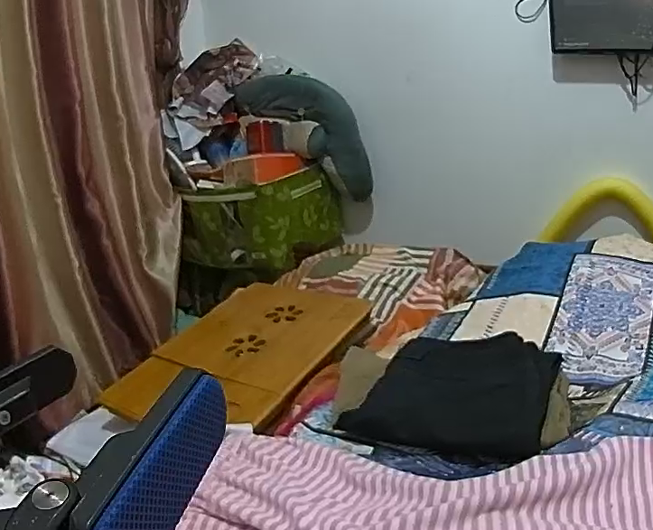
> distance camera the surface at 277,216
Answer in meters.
1.862 m
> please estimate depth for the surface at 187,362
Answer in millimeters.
1031 mm
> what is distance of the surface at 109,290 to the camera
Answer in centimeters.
185.4 cm
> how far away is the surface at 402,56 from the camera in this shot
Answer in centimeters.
184.5 cm
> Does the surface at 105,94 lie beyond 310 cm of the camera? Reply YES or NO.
NO
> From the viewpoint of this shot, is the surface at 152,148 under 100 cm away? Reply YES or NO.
NO
